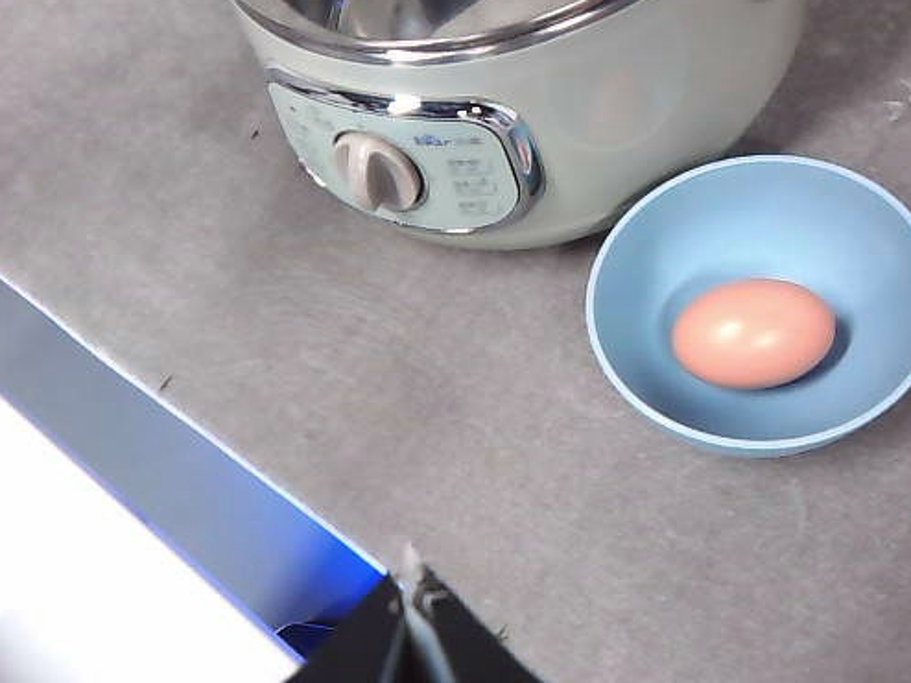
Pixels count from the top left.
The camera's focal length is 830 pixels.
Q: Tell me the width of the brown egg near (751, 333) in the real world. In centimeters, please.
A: about 4.3 cm
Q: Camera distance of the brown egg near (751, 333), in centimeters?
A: about 32.1 cm
